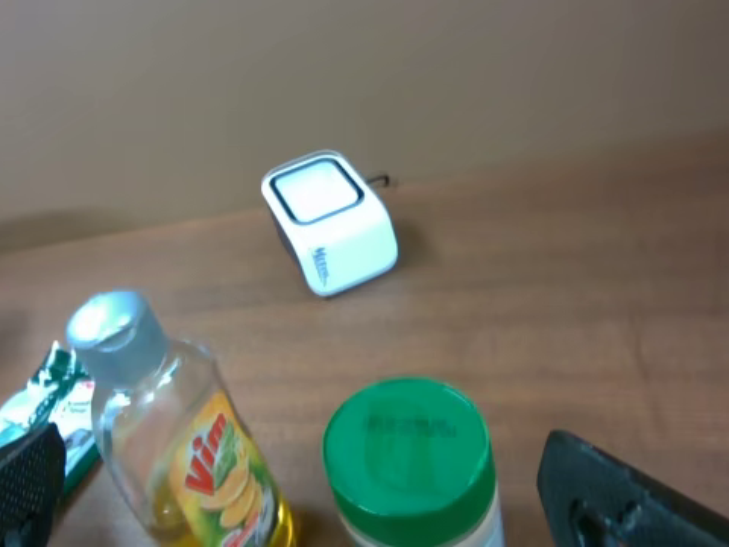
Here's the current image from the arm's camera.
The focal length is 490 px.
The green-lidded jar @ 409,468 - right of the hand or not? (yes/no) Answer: yes
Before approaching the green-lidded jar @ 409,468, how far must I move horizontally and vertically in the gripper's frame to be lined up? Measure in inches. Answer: 1.6 inches to the right; 2.8 inches down
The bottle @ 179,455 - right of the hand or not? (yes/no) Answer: no
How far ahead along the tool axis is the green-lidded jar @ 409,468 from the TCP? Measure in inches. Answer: 2.5 inches
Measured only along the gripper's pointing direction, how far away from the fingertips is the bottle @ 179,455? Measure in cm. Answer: 7.2 centimetres
